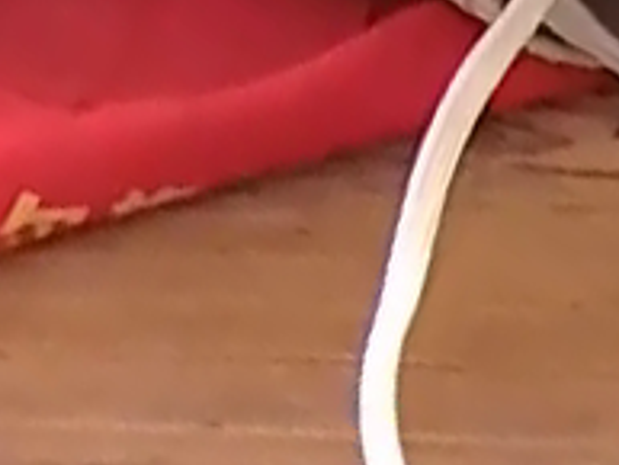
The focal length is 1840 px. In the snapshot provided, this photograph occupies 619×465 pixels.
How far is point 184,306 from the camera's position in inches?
16.12

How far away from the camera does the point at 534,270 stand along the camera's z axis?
0.41m

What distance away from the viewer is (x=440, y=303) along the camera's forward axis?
40.0 centimetres

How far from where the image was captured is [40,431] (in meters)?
0.38

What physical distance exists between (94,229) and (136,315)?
0.03 m

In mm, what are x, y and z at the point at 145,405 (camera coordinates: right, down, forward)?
(-34, 36, 389)

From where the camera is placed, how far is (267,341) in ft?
1.33

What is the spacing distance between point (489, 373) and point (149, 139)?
0.09 meters

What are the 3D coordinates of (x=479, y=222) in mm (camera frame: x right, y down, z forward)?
(39, -2, 420)

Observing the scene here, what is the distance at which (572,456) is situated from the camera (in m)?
0.38

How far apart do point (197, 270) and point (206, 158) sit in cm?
2.5

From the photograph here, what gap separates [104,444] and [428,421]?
6.7cm

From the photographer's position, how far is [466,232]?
418 millimetres

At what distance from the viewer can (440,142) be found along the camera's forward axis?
1.243ft

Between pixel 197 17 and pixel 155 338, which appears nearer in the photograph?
pixel 155 338

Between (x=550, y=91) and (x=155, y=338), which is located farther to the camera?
(x=550, y=91)

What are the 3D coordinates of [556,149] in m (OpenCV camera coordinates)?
(0.060, -0.020, 0.441)

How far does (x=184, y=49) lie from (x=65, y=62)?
2.8 centimetres

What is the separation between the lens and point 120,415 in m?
0.39

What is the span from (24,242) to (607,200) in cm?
13.5
